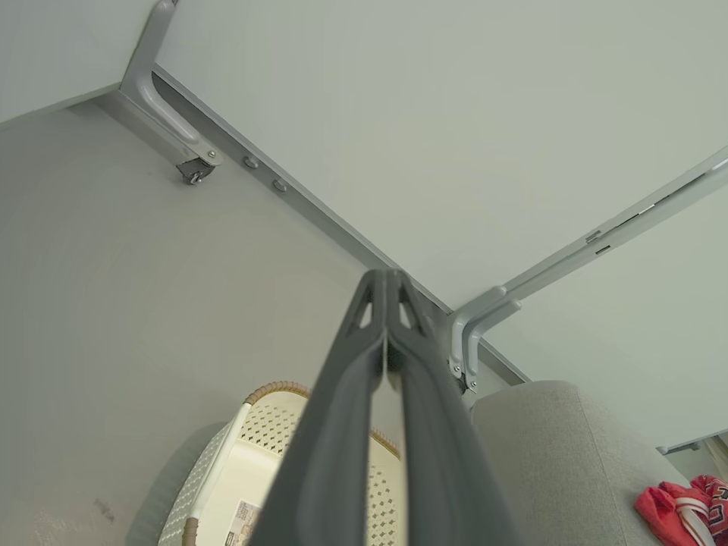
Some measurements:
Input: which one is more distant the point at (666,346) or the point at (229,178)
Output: The point at (666,346).
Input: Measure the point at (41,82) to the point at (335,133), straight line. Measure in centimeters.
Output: ~47.5 cm.
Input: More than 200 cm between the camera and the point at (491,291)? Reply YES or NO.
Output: NO.
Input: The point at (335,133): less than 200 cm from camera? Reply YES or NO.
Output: YES.
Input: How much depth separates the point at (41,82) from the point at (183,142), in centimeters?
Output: ~21.6 cm.
